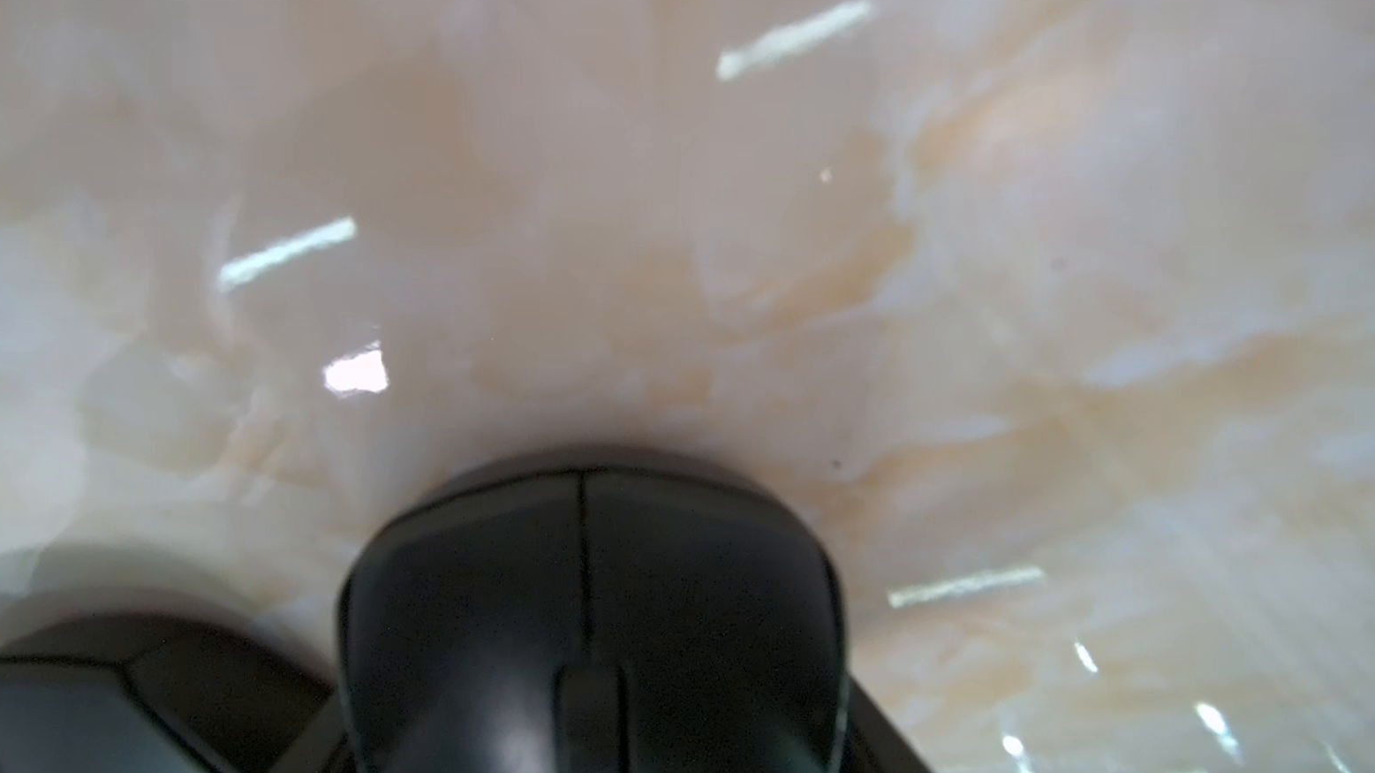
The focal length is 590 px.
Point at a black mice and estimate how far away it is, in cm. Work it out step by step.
Position in the image: (686, 742)
Edge pixels: (342, 671), (845, 671)
Size in the image = 845 - 342 = 503 px
Actual size ≈ 5.6 cm
Distance from the camera = focal length · actual size / size in the image = 590 · 5.6 / 503 = 6.6 cm
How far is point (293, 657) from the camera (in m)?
0.097
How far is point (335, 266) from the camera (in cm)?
5.6
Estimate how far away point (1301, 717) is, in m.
0.106
